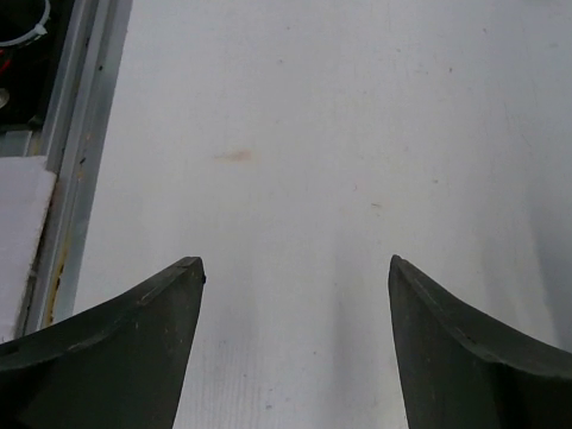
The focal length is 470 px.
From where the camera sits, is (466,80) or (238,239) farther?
(466,80)

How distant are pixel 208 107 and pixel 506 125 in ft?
0.723

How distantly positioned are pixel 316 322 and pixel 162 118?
0.645ft

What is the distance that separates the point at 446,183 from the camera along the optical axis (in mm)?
313

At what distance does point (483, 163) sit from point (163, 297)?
0.871 feet

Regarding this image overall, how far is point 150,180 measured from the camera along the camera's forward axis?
345 mm

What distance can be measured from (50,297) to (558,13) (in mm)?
433

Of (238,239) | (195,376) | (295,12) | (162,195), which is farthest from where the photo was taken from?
(295,12)

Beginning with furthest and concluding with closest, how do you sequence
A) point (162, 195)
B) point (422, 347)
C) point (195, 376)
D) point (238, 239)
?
1. point (162, 195)
2. point (238, 239)
3. point (195, 376)
4. point (422, 347)

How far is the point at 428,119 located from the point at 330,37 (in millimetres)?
107

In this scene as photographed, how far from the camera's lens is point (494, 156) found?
315 mm

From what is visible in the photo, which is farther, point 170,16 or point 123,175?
point 170,16

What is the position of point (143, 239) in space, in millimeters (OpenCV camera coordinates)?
(-98, 17, 328)

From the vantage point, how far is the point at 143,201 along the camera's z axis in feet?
1.113

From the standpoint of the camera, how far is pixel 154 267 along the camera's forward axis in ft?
1.047

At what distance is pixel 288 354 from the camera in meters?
0.285

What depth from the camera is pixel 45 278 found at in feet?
1.089

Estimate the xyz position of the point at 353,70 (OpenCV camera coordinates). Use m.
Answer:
(0.052, -0.111, 0.357)

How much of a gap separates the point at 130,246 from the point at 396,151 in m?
0.197

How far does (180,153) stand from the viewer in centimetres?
35.0

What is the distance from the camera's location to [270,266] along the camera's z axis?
0.308 m

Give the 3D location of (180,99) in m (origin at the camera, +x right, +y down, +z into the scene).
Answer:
(-0.082, -0.090, 0.369)

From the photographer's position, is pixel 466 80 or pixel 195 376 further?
pixel 466 80
